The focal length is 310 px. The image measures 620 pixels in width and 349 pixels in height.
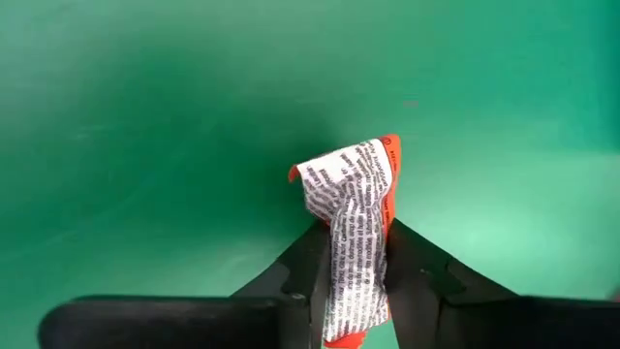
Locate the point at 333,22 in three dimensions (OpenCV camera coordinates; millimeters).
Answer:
(7, -48, 98)

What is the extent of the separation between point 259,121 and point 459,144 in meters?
0.092

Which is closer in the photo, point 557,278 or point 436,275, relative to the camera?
point 436,275

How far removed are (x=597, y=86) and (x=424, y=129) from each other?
0.125 m

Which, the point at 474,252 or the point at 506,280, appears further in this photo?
the point at 506,280

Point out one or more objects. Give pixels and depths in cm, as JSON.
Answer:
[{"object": "orange-wrapped candy", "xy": [351, 225], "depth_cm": 8.8}]

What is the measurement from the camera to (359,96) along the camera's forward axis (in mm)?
110

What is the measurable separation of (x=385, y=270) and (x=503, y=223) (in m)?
0.117

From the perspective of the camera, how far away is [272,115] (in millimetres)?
98

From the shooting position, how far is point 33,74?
0.071 meters

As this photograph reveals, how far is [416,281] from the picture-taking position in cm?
6.7

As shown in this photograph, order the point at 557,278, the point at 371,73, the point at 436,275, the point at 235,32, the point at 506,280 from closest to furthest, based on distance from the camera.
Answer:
1. the point at 436,275
2. the point at 235,32
3. the point at 371,73
4. the point at 506,280
5. the point at 557,278

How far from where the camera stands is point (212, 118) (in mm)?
91

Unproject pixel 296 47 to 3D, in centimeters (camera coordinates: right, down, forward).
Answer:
(-0.5, -4.0, 9.5)

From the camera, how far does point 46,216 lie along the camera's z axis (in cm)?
8.0

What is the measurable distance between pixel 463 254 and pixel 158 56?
0.161m

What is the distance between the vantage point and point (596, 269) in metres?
0.245

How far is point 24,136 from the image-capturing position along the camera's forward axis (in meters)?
0.073
